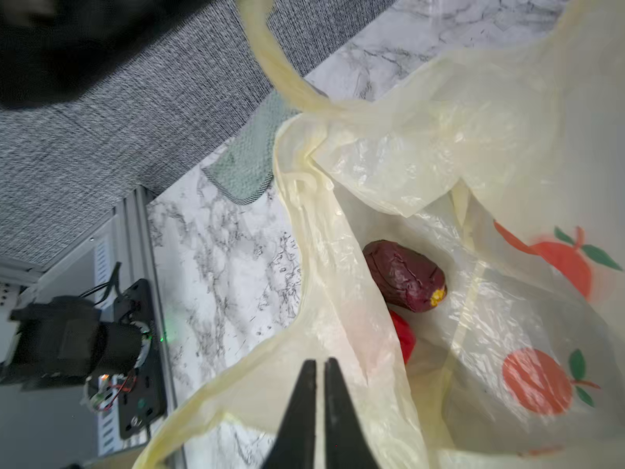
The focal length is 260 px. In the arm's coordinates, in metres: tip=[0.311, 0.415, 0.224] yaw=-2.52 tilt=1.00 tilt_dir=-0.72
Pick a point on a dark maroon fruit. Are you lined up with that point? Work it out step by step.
Dark maroon fruit: at (403, 280)
Where the gripper would land if it went straight down: (390, 382)
Offset right in the image ≈ 0.029 m
Offset up in the image ≈ 0.074 m
Image right, in the arm's axes = (cos(yaw), sin(yaw)) = (cos(-2.52), sin(-2.52)) = (-0.813, -0.582)
Image up, in the arm's axes = (-sin(yaw), cos(yaw)) = (0.582, -0.813)
Move = offset right × image right + offset up × image up = 0.029 × (-0.813, -0.582) + 0.074 × (0.582, -0.813) = (0.019, -0.077) m
Target = tip + move = (0.311, 0.415) + (0.019, -0.077) = (0.330, 0.338) m
Distance to move = √(0.019² + (-0.077)²) = 0.079 m
Lined up (within 0.02 m)? 0.079 ≥ 0.02, so no
